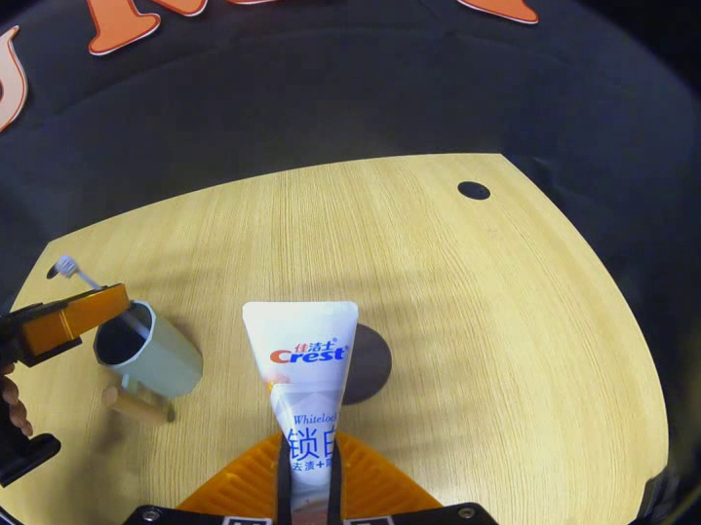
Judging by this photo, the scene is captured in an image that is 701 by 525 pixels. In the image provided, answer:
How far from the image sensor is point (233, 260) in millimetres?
381

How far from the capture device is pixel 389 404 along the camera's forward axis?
0.232m

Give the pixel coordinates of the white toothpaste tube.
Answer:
(303,362)

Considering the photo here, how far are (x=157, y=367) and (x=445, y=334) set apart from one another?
260 mm

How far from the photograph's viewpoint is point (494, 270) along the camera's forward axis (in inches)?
13.02

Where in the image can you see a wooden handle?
(136, 405)

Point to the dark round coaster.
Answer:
(372, 362)

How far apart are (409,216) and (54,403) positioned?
22.58 inches

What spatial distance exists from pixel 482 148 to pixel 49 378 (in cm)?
80.3

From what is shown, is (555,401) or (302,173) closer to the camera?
(555,401)

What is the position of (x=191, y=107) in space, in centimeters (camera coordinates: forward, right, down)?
(36.7, -21.9, -27.4)

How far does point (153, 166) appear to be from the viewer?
1.453 feet

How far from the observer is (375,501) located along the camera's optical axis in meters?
0.072

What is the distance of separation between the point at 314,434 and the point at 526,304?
28.0 cm

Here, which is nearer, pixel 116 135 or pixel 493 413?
pixel 493 413

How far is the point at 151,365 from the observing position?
0.656 ft

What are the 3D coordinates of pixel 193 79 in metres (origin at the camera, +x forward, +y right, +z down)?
(0.326, -0.200, -0.305)

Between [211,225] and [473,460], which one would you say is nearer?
[473,460]

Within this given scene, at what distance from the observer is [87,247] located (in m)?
0.454

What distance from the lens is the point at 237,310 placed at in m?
0.321
